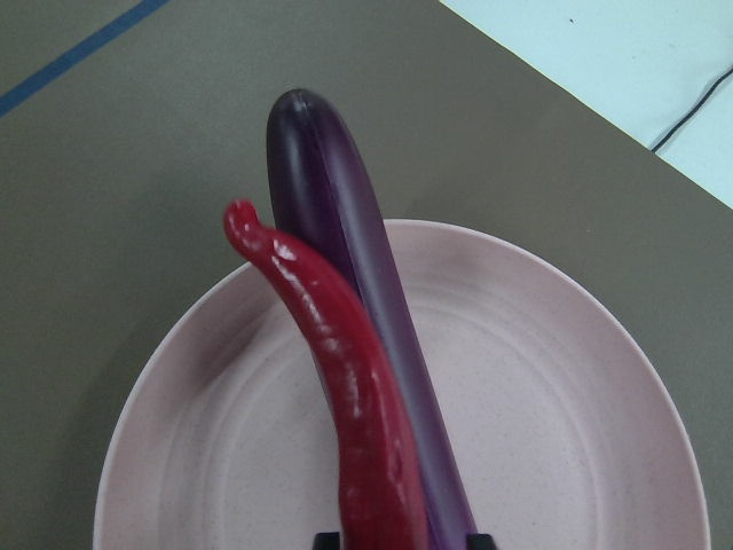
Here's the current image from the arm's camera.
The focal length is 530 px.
distance from camera to the surface at (540, 24): 16.9 inches
closest to lens, the eggplant at (367, 287) or the surface at (213, 450): the eggplant at (367, 287)
the chili at (345, 367) depth from viewpoint: 6.0 inches
